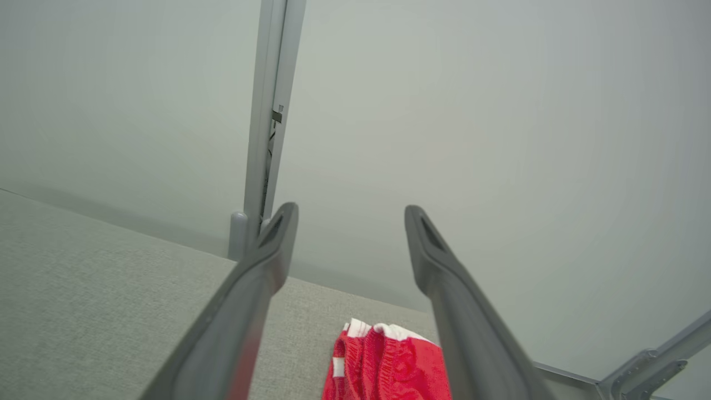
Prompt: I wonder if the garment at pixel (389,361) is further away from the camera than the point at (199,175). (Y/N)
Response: N

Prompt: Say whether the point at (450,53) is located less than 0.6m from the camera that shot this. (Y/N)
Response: Y

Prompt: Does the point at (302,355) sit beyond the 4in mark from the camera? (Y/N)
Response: Y

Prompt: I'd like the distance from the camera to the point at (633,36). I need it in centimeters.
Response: Looks like 38.7cm.

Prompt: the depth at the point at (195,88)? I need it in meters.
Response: 0.478m from the camera.

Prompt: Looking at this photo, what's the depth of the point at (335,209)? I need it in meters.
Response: Its depth is about 0.578m.

